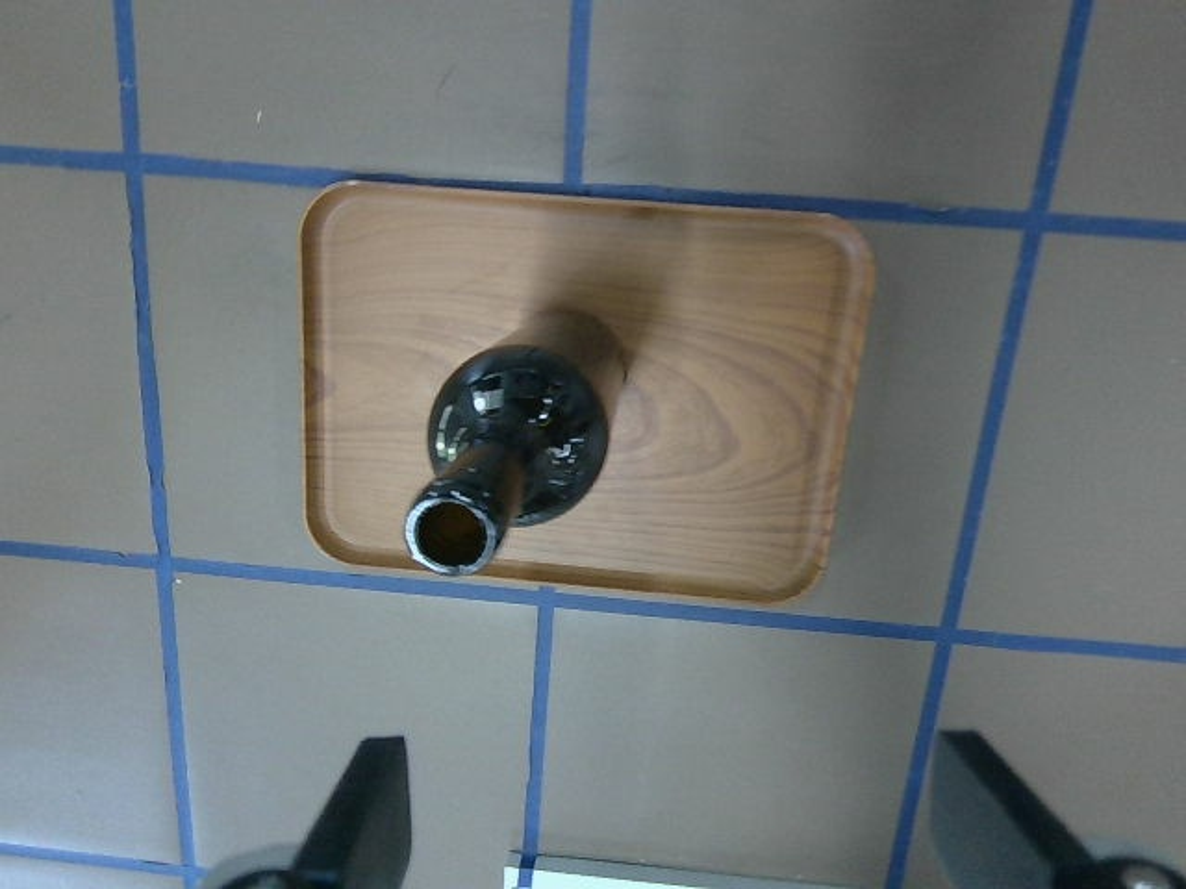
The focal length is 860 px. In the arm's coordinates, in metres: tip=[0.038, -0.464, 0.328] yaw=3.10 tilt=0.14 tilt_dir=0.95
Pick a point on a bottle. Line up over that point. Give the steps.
Bottle: pixel (521, 415)
Going straight down, the gripper lands at: (667, 412)
Error right in the image ≈ -0.052 m
Error up in the image ≈ 0.034 m
Image right, in the arm's axes = (cos(yaw), sin(yaw)) = (cos(3.10), sin(3.10)) = (-0.999, 0.042)
Image up, in the arm's axes = (-sin(yaw), cos(yaw)) = (-0.042, -0.999)
Move = error right × image right + error up × image up = -0.052 × (-0.999, 0.042) + 0.034 × (-0.042, -0.999) = (0.051, -0.036) m
New position = tip + move = (0.038, -0.464) + (0.051, -0.036) = (0.089, -0.500) m
Length of the move = √(0.051² + (-0.036)²) = 0.062 m
Lined up before the move (within 0.02 m)? 0.062 ≥ 0.02, so no
